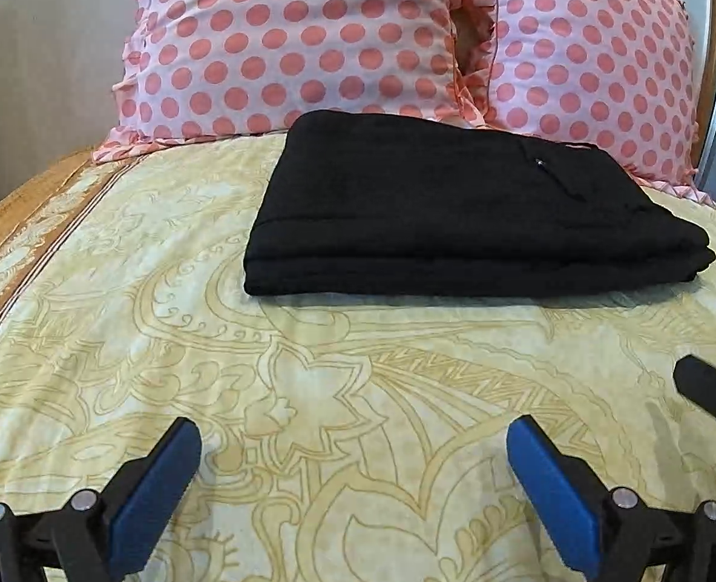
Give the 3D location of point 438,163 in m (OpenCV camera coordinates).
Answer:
(0.062, -0.099, 0.273)

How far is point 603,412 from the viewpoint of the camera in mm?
129

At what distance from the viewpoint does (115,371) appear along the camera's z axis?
0.460ft

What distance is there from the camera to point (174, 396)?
0.133m

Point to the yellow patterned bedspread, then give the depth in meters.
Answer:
(296, 407), 0.132 meters

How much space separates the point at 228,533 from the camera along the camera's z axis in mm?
93

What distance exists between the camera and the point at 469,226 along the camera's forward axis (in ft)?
0.601

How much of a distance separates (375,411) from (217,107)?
1.317 ft

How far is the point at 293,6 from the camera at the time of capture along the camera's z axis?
1.110 ft

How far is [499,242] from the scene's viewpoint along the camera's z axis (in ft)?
0.581

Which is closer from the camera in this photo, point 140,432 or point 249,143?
point 140,432

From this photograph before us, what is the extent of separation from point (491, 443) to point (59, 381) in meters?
0.191

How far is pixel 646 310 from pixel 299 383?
210 millimetres

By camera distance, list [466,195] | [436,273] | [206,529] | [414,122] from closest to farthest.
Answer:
[206,529], [436,273], [466,195], [414,122]

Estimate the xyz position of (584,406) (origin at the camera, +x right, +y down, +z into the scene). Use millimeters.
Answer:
(96, 47, 131)

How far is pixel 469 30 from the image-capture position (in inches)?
17.40

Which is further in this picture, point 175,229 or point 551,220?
point 175,229

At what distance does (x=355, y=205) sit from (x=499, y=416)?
13.9cm
